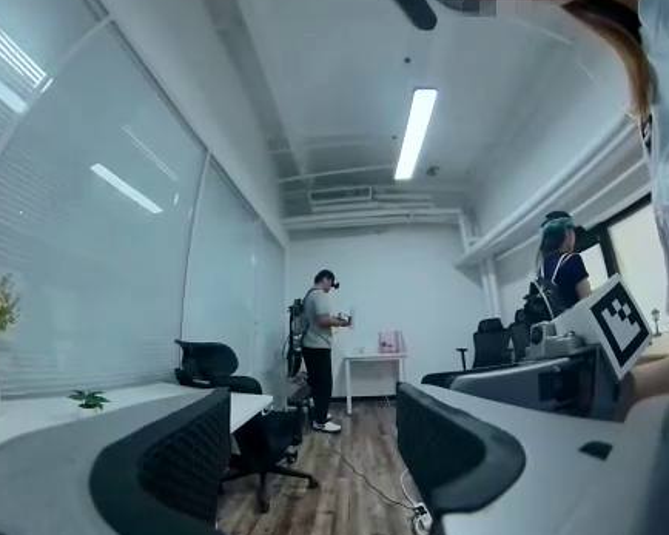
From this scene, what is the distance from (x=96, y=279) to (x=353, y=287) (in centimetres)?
325.1

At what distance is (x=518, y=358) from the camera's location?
86.32 inches

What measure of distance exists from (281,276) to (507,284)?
3.351 m

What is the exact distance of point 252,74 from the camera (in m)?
2.021

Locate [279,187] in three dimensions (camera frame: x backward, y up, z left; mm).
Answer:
(-3529, 1285, 856)

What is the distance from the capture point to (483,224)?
11.005 feet

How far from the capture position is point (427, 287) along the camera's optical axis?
3.600m

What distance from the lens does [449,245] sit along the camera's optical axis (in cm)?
379.3

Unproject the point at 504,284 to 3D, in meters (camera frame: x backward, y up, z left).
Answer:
(-3.073, -0.238, -2.518)

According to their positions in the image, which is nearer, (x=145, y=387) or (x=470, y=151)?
(x=145, y=387)

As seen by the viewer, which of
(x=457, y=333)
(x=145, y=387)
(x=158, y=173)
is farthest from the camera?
(x=457, y=333)

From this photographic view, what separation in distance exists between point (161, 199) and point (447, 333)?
150.51 inches

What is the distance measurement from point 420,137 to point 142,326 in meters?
2.693

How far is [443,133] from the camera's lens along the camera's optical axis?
2698mm

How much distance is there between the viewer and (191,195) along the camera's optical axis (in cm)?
135.3

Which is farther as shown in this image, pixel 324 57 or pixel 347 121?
pixel 347 121

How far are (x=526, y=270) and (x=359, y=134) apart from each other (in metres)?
2.801

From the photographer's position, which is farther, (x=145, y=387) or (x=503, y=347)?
(x=503, y=347)

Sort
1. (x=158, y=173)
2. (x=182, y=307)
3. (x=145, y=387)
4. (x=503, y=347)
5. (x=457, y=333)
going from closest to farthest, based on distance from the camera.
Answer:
(x=145, y=387), (x=158, y=173), (x=182, y=307), (x=503, y=347), (x=457, y=333)

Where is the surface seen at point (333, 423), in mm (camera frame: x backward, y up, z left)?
(-2406, -1812, -18)

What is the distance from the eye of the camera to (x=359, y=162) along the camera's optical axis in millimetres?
3325

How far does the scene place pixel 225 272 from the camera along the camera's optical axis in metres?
1.792

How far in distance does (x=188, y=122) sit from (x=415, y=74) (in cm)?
223.8
